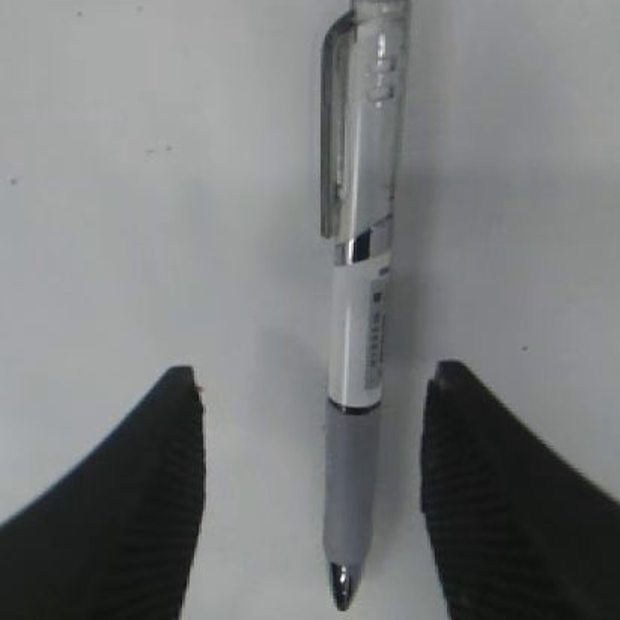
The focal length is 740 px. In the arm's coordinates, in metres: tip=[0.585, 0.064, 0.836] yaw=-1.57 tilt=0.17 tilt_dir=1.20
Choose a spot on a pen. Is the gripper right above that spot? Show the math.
Pen: pixel (364, 47)
Where the gripper would land: (331, 296)
Offset right in the picture: about 0.005 m
Offset up in the picture: about 0.050 m
Picture right, in the arm's axes = (cos(yaw), sin(yaw)) = (cos(-1.57), sin(-1.57)) = (0.001, -1.000)
Picture up, in the arm's axes = (-sin(yaw), cos(yaw)) = (1.000, 0.001)
Move = offset right * picture right + offset up * picture up = 0.005 * (0.001, -1.000) + 0.050 * (1.000, 0.001) = (0.050, -0.005) m
Goal = tip + move = (0.585, 0.064) + (0.050, -0.005) = (0.635, 0.059) m
Distance to move = sqrt(0.050^2 + (-0.005)^2) = 0.050 m
Lined up (within 0.02 m)? 0.050 >= 0.02, so no
